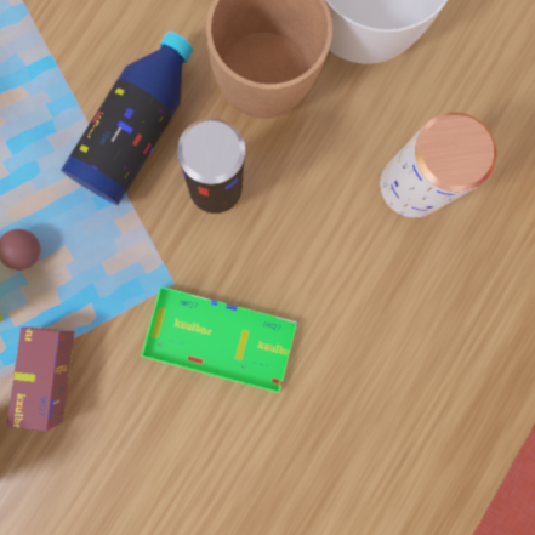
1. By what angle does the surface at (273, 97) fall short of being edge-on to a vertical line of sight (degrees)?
1
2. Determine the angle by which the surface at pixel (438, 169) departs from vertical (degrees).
89
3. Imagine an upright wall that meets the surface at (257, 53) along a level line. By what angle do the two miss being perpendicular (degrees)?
0
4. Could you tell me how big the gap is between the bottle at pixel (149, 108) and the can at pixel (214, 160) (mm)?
41
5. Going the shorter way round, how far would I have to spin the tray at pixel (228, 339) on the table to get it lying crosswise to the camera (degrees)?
14
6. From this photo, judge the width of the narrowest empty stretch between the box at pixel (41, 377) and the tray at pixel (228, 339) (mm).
68
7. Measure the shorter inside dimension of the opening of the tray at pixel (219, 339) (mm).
66
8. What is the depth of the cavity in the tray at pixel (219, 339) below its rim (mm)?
12
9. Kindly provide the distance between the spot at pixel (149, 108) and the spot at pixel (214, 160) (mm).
120
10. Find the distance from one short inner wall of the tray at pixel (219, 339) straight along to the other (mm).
132
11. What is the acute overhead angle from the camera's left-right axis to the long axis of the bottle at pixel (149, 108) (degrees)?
60
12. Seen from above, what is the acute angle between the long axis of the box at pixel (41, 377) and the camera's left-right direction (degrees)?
84
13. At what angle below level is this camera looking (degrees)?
83
